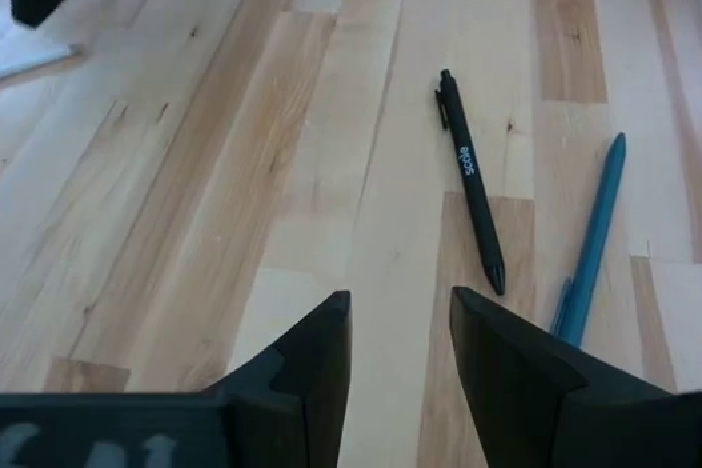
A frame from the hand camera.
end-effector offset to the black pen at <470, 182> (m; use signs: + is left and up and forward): (-0.048, +0.003, +0.125)
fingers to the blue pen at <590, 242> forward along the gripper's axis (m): 0.097
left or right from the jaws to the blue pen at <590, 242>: right
